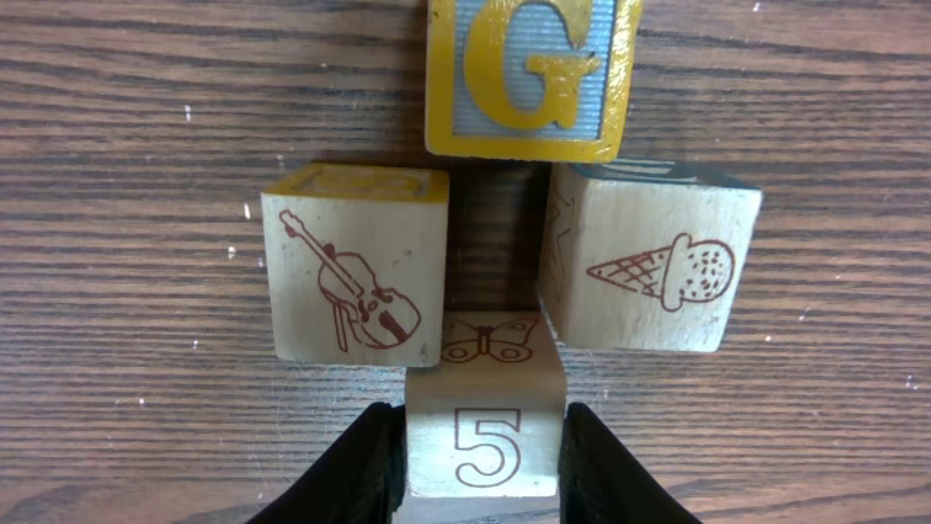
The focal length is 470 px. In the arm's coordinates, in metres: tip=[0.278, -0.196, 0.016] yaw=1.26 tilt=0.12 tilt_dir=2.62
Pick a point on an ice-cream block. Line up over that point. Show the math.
Ice-cream block: pixel (650, 219)
Going straight down, the gripper lands at: (462, 430)
Error right in the image ≈ 0.030 m
Error up in the image ≈ 0.045 m
Image right, in the arm's axes = (cos(yaw), sin(yaw)) = (cos(1.26), sin(1.26)) = (0.306, 0.952)
Image up, in the arm's axes = (-sin(yaw), cos(yaw)) = (-0.952, 0.306)
Move = error right · image right + error up · image up = 0.030 · (0.306, 0.952) + 0.045 · (-0.952, 0.306) = (-0.034, 0.042) m
Target = tip + move = (0.278, -0.196) + (-0.034, 0.042) = (0.244, -0.154) m
Length of the move = √((-0.034)² + 0.042²) = 0.054 m
Lined up to begin with (within 0.02 m)? 0.054 ≥ 0.02, so no
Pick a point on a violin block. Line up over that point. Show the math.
Violin block: pixel (354, 217)
Going straight down, the gripper lands at: (462, 430)
Error right in the image ≈ -0.018 m
Error up in the image ≈ 0.044 m
Image right, in the arm's axes = (cos(yaw), sin(yaw)) = (cos(1.26), sin(1.26)) = (0.306, 0.952)
Image up, in the arm's axes = (-sin(yaw), cos(yaw)) = (-0.952, 0.306)
Move = error right · image right + error up · image up = -0.018 · (0.306, 0.952) + 0.044 · (-0.952, 0.306) = (-0.047, -0.004) m
Target = tip + move = (0.278, -0.196) + (-0.047, -0.004) = (0.231, -0.200) m
Length of the move = √((-0.047)² + (-0.004)²) = 0.047 m
Lined up to begin with (within 0.02 m)? 0.047 ≥ 0.02, so no
